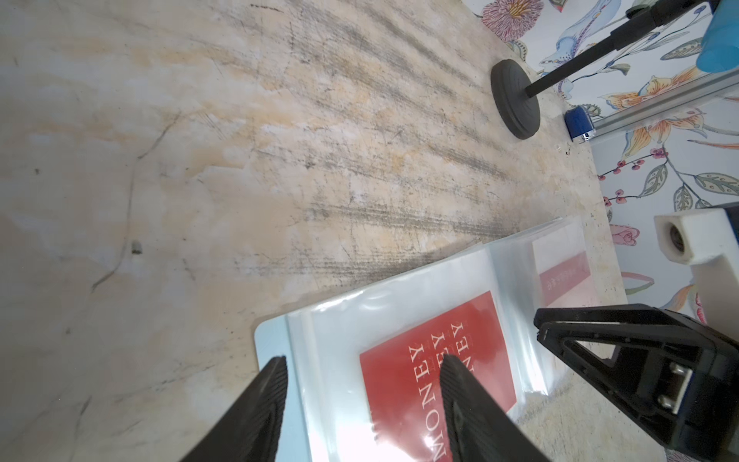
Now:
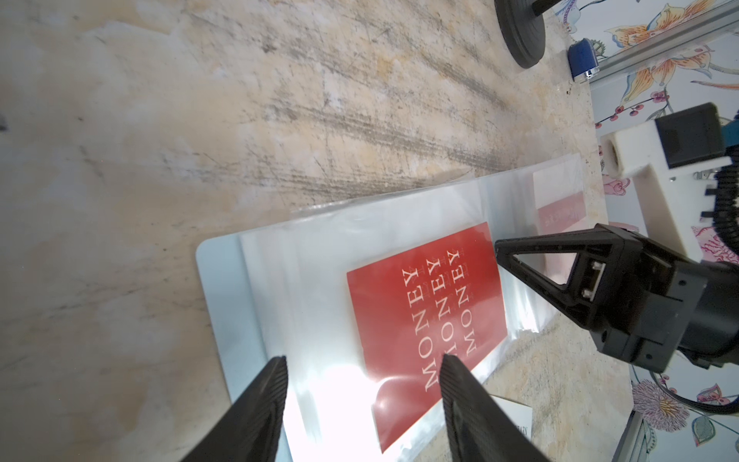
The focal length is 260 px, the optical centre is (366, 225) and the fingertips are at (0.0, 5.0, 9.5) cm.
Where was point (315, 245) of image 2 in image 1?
[342, 322]
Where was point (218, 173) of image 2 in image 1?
[271, 267]
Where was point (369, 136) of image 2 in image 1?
[385, 222]
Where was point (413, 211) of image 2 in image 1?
[421, 287]
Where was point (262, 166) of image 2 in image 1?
[302, 258]
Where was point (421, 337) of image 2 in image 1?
[428, 410]
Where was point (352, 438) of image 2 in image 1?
out of view
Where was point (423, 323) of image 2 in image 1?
[430, 396]
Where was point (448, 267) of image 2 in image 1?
[452, 339]
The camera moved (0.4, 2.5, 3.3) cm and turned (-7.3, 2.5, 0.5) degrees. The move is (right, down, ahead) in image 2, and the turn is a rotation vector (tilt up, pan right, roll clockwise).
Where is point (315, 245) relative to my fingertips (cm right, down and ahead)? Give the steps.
In image 1: (342, 322)
Lens distortion: small, but non-square pixels can throw off triangulation
Depth: about 12.3 cm
Right of the camera = (x - centre x) * depth / focal length = (315 - 366) * 12.3 / 260 = -2.4 cm
Down from the camera = (y - centre y) * depth / focal length = (245 - 225) * 12.3 / 260 = 0.9 cm
Offset = (right, down, depth) - fingertips = (-2.4, 0.9, 12.3) - (0.0, 5.0, 9.5) = (-2.4, -4.1, 2.8) cm
Between the fingers? no
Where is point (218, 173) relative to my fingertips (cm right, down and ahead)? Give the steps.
In image 1: (271, 267)
Lens distortion: small, but non-square pixels can throw off triangulation
Depth: about 11.1 cm
Right of the camera = (x - centre x) * depth / focal length = (218 - 366) * 11.1 / 260 = -6.3 cm
Down from the camera = (y - centre y) * depth / focal length = (173 - 225) * 11.1 / 260 = -2.2 cm
Offset = (right, down, depth) - fingertips = (-6.3, -2.2, 11.1) - (0.0, 5.0, 9.5) = (-6.3, -7.2, 1.6) cm
Between the fingers? no
